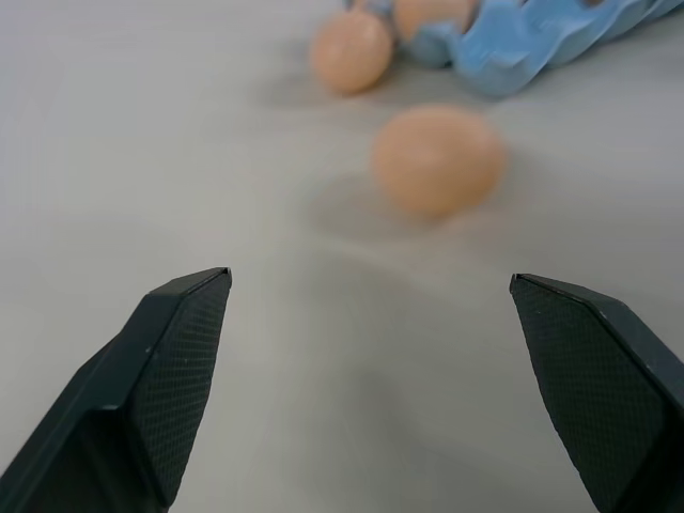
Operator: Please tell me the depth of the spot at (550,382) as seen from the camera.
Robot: 3.3 in
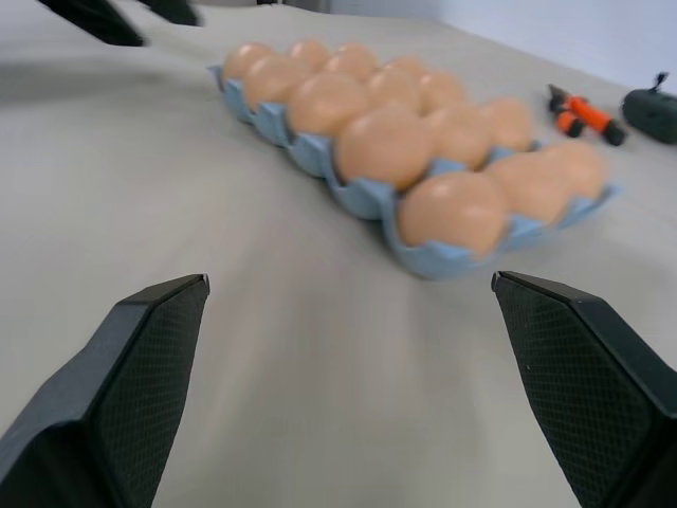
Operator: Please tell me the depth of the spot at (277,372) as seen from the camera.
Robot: 5.5 in
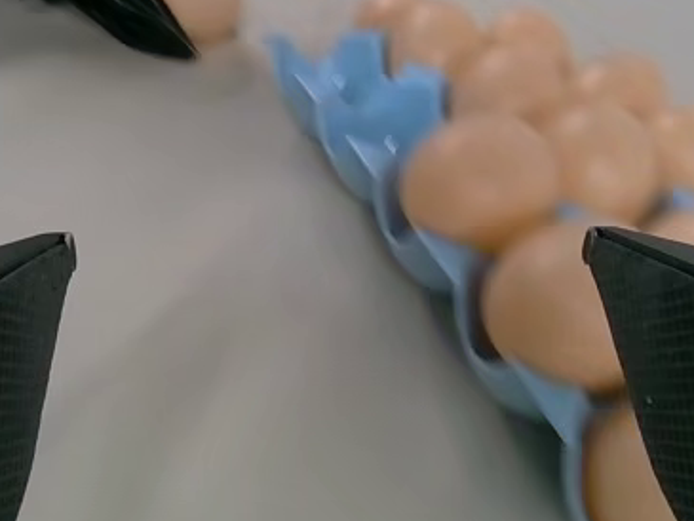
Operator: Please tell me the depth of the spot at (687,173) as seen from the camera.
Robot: 9.9 in
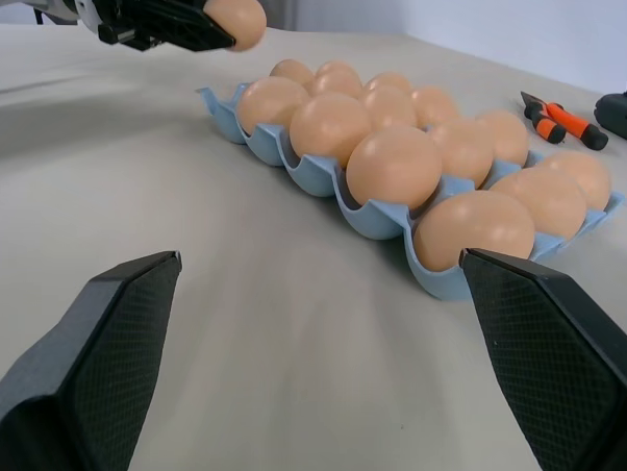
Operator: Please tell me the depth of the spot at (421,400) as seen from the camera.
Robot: 5.4 in
